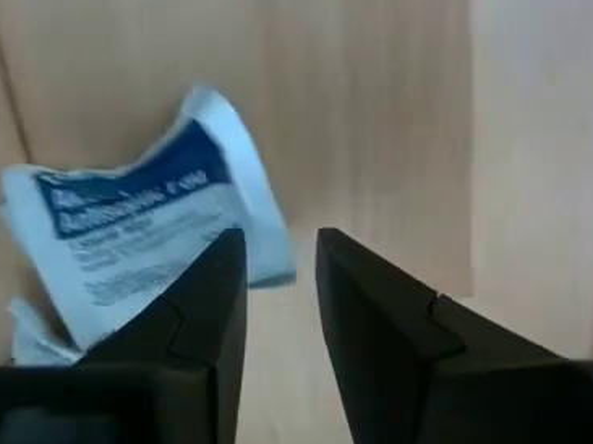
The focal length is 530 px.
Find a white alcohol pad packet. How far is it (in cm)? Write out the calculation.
Location: (112, 227)
Endpoints: (33, 261), (266, 177)
Size in the image = sqrt((266 - 33)^2 + (261 - 177)^2) = 248 px
Real size ≈ 5.1 cm
Distance = focal length * real size / size in the image = 530 * 5.1 / 248 = 10.9 cm
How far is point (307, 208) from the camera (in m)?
0.118
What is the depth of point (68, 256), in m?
0.108
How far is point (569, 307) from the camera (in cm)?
13.4
